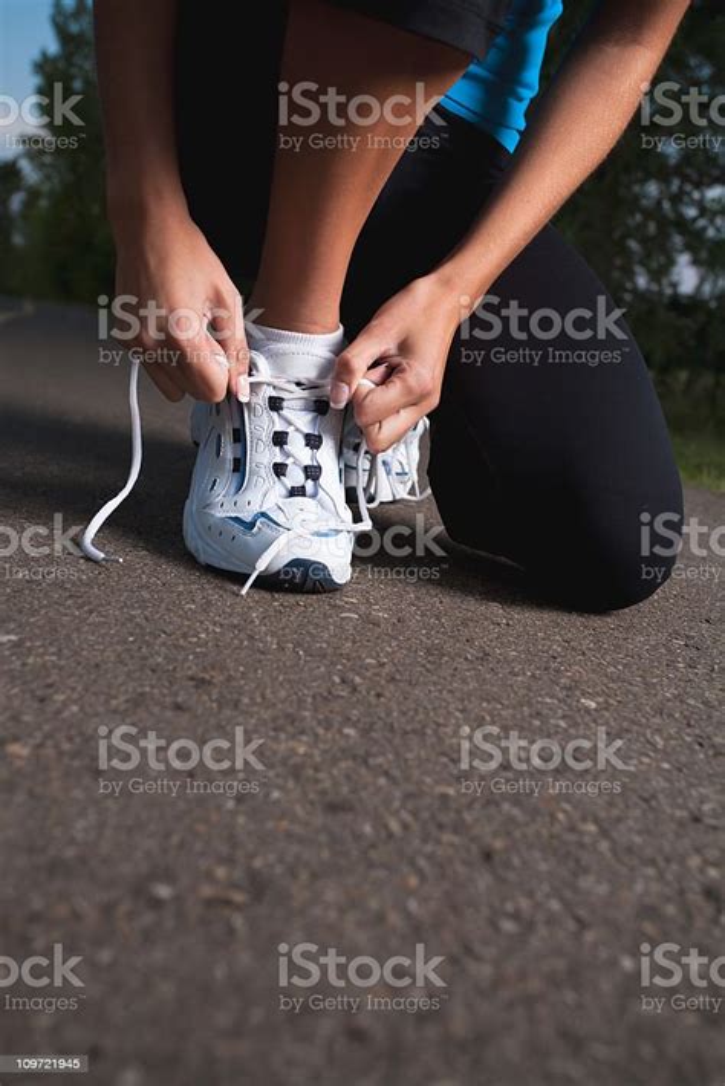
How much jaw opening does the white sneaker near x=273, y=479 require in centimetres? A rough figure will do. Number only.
10
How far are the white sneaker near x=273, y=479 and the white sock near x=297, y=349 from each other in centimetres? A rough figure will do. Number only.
9
